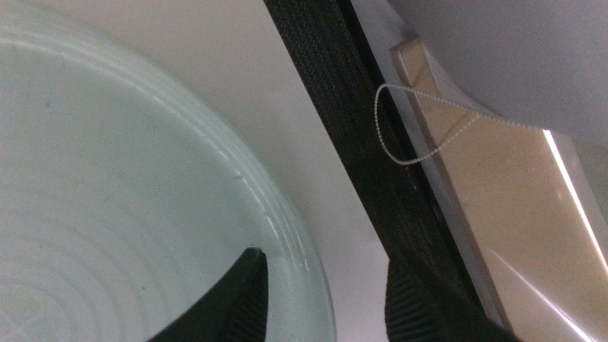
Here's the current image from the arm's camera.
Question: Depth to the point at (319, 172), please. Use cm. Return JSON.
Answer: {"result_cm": 13.2}

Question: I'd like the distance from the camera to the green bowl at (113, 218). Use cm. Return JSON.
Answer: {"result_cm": 12.7}

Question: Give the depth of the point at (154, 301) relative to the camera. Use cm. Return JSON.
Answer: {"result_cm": 13.5}

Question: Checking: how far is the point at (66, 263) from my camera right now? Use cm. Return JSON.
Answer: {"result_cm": 12.9}

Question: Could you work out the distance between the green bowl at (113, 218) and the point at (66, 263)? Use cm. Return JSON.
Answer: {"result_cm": 2.1}

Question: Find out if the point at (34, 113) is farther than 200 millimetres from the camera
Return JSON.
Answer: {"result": false}

